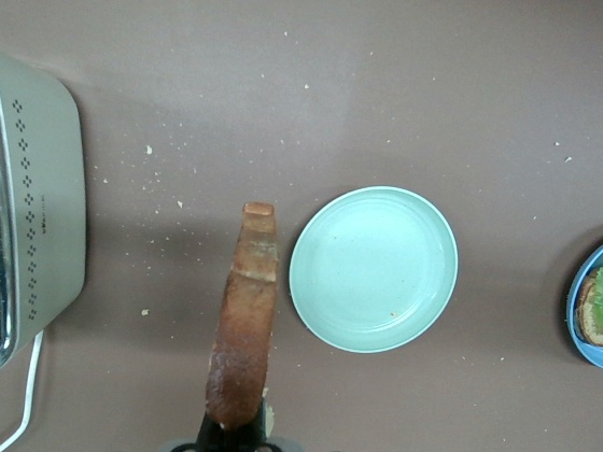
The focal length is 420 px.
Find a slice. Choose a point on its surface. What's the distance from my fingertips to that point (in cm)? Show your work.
Where the fingertips would meet: pixel (235, 420), depth ≈ 16.4 cm
Slice: pixel (246, 312), depth ≈ 14.2 cm
Forward = object depth − fingertip depth = 14.2 − 16.4 = -2.2 cm
Right of the fingertips ≈ 0.5 cm
Down from the fingertips ≈ -4.5 cm
Straight-line distance = √(forward² + right² + down²) = √((-2.2)² + 0.5² + (-4.5)²) = 5.0 cm
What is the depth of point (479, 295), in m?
0.522
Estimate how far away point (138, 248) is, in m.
0.471
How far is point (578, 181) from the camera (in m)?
0.495
